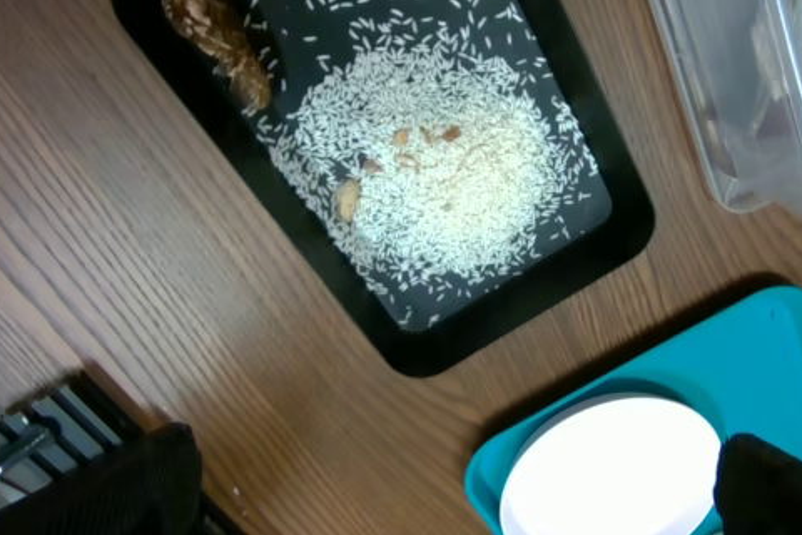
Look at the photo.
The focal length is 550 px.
| the white plate seen at (605, 500) forward offset from the jaw tips along the gripper's axis (centimetres) | 25.1 |
| the white plate seen at (605, 500) left or right of hand | right |
| the black tray seen at (420, 353) L/R of the jaws | left |
| Hand cam up/down from the tool axis for the white plate seen at (605, 500) | down |
